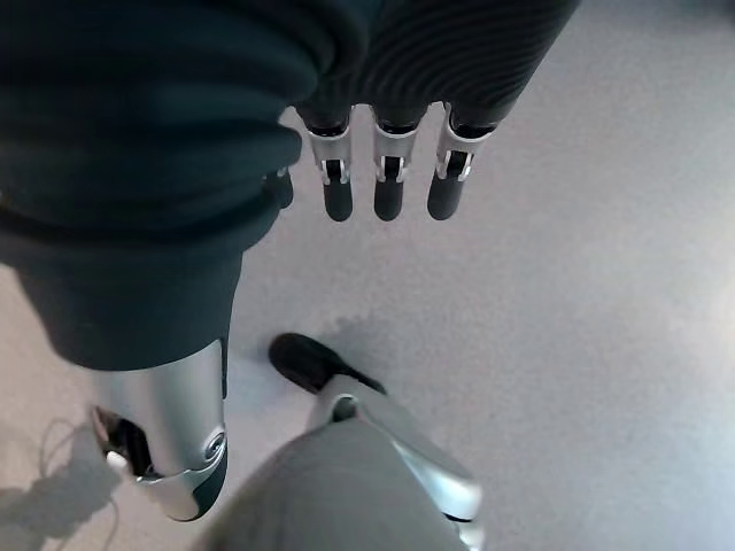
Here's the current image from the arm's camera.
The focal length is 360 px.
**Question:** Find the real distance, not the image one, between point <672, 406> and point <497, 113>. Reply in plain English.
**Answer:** Roughly 67.7 centimeters in a straight line.

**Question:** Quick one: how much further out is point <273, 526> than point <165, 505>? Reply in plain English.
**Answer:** By about 3.0 centimeters.

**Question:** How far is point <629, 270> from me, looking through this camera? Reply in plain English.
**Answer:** Its depth is about 58.9 centimeters.

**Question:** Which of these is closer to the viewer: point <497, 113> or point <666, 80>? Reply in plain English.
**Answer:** That's point <497, 113>.

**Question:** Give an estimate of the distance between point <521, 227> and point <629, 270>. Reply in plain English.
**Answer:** It's about 18.5 centimeters.

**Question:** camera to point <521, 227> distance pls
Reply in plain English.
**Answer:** Close to 59.6 centimeters.

